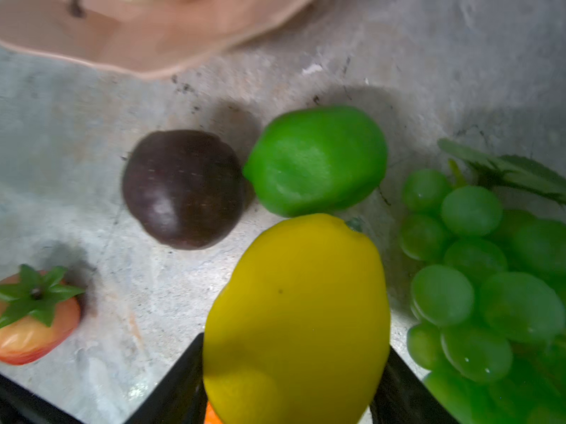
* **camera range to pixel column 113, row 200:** 0.186 m
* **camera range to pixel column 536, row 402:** 0.071 m
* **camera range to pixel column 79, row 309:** 0.193 m
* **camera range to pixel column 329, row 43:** 0.134 m
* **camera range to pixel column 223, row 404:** 0.069 m
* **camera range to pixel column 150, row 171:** 0.103 m
